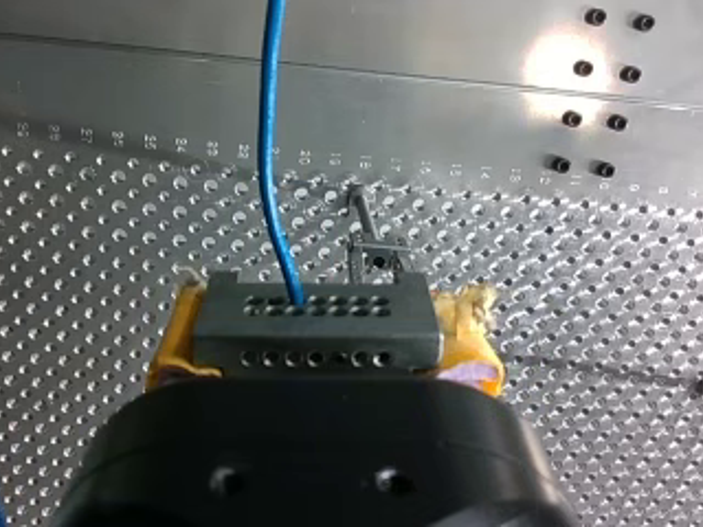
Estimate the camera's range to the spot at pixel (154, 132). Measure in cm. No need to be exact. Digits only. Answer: 42
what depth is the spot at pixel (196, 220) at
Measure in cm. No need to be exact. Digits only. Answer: 44
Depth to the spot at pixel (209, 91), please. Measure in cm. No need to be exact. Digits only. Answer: 41
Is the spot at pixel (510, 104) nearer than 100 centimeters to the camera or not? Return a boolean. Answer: True
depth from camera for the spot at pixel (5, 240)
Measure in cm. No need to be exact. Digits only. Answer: 44
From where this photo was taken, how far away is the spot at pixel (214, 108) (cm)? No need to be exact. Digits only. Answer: 41
